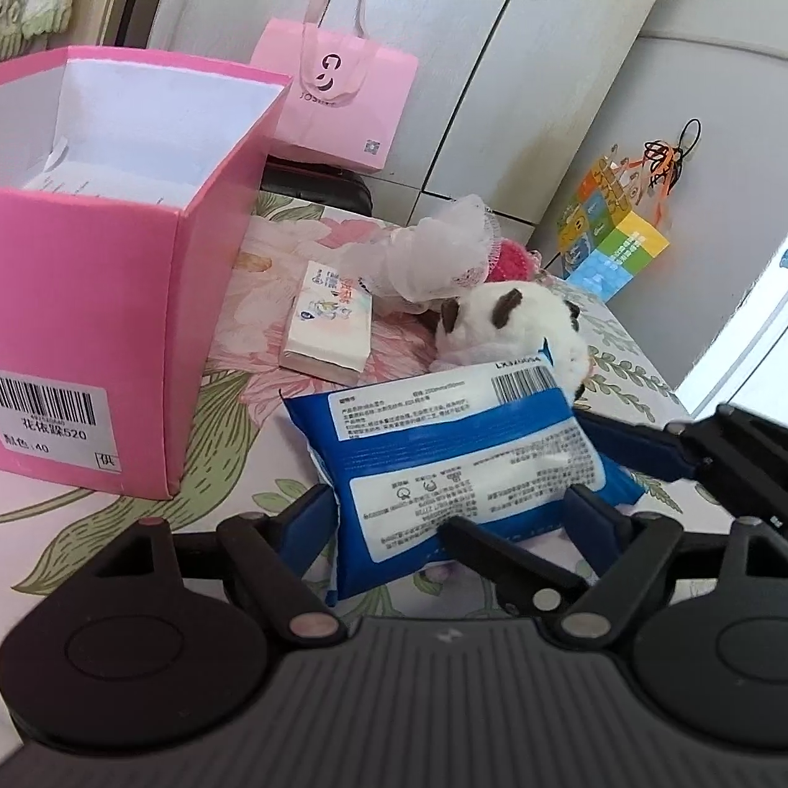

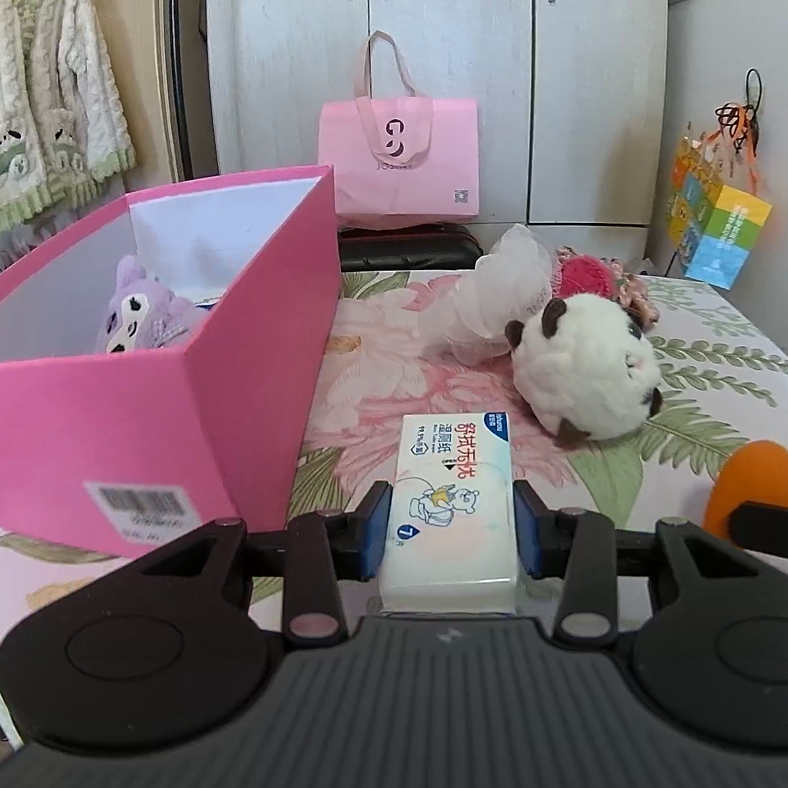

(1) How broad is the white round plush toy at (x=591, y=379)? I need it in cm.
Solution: Approximately 7.1 cm.
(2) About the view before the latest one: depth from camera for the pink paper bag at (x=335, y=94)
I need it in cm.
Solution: That's 72.6 cm.
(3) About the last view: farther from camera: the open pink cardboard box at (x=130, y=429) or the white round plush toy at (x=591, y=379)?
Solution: Farther: the white round plush toy
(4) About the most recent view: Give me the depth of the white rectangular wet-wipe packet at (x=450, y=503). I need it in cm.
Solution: Around 14.0 cm.
